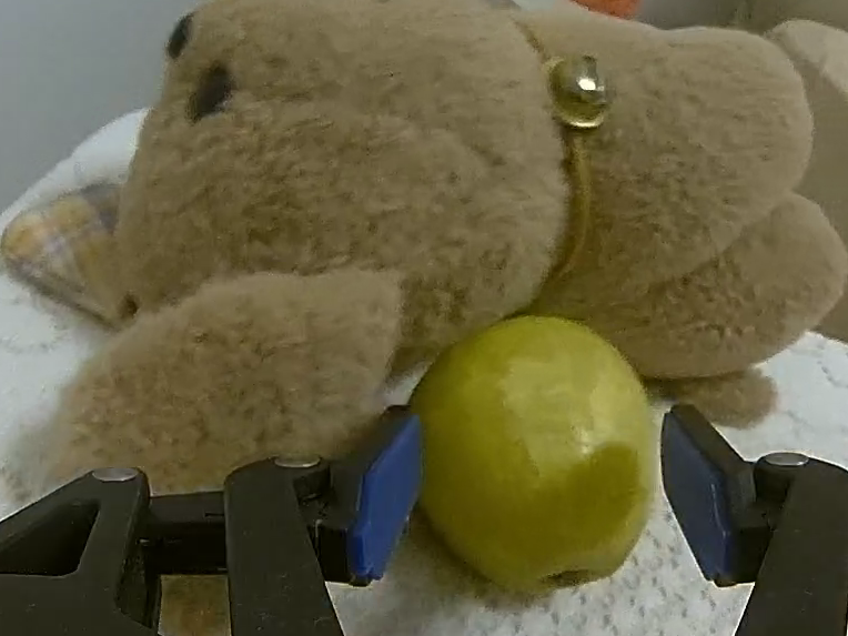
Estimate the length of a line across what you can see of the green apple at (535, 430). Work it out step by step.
Physical size: about 6.3 cm
Edges: (526, 317), (550, 590)
Apparent size = sqrt((550 - 526)^2 + (590 - 317)^2) = 274 px
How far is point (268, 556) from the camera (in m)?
0.08
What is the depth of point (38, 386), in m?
0.17
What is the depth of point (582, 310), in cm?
24.5
